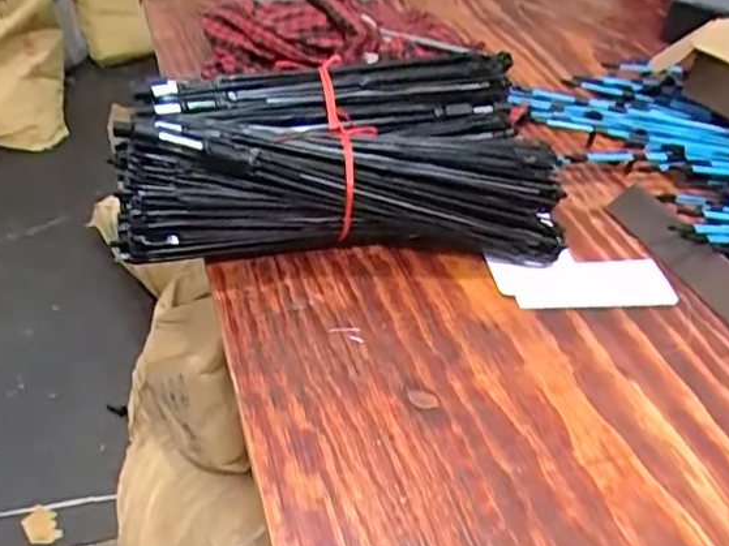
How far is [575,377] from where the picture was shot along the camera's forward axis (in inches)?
20.48

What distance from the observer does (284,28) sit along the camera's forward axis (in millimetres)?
784

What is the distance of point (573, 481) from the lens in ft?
1.481

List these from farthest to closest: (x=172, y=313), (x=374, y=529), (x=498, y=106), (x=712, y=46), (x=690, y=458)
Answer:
(x=172, y=313), (x=712, y=46), (x=498, y=106), (x=690, y=458), (x=374, y=529)

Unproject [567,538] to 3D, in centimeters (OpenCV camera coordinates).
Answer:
(11.8, 15.4, 42.3)

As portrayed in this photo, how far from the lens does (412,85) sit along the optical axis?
66.6 cm

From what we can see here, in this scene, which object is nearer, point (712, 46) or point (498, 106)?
point (498, 106)

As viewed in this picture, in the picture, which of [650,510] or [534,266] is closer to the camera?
[650,510]

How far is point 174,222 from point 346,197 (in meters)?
0.129

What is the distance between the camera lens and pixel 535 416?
0.488m

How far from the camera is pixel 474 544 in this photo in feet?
1.368

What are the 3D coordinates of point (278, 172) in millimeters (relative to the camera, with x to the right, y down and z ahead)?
(-64, -75, 545)

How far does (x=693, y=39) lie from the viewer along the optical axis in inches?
30.81

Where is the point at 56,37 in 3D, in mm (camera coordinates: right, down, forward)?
(-792, -608, 1885)

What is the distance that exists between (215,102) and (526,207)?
278 millimetres

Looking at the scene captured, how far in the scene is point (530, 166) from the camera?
58.9 cm

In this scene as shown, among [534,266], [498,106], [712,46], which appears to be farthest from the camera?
[712,46]

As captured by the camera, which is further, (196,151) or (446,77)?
(446,77)

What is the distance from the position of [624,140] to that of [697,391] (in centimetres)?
34.6

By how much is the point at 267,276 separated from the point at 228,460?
1.233 feet

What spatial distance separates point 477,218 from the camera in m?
0.594

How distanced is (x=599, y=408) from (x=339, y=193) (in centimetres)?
24.1

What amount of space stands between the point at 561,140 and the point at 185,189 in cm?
45.1
